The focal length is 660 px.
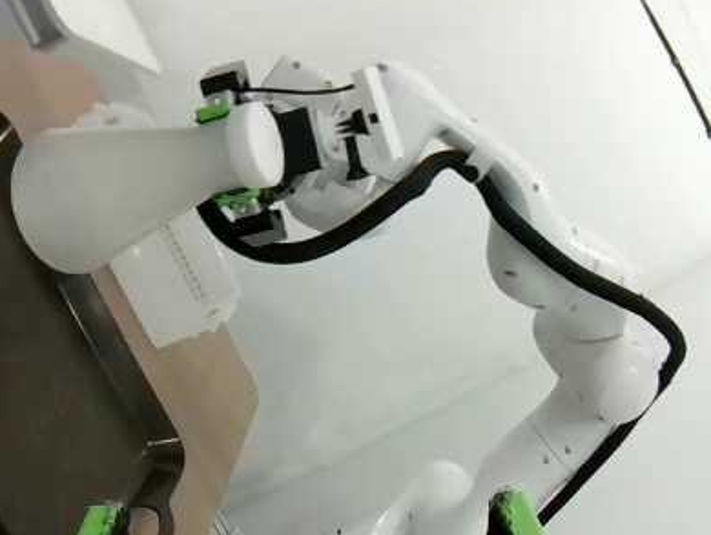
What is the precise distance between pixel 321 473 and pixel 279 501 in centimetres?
14.1

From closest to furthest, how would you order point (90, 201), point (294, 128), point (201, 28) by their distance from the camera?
point (90, 201), point (294, 128), point (201, 28)

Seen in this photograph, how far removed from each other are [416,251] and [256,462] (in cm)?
68.0

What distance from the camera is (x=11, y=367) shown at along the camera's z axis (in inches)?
17.16

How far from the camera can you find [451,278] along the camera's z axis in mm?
1566

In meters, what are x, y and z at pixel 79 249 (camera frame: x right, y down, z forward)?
(-0.180, -0.014, 0.406)

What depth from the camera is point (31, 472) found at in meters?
0.399

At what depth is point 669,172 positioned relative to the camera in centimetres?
152.2

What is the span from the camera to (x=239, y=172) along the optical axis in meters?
0.377

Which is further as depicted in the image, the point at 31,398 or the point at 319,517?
the point at 319,517

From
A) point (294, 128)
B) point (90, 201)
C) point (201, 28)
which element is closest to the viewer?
point (90, 201)

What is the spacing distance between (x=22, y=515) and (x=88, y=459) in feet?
0.352

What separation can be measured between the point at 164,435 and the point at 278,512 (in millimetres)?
1186

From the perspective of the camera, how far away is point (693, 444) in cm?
166.9

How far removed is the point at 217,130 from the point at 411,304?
122.2 cm

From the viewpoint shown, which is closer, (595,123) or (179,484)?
(179,484)

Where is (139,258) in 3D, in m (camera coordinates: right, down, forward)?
(-0.236, -0.012, 0.699)

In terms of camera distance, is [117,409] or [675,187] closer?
[117,409]

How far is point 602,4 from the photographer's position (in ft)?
4.713

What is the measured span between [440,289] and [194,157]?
48.35 inches

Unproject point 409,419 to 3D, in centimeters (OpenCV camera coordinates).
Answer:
(13.9, 37.9, 163.7)

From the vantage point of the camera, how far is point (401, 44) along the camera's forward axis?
143.1 cm

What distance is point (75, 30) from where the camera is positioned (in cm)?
93.7
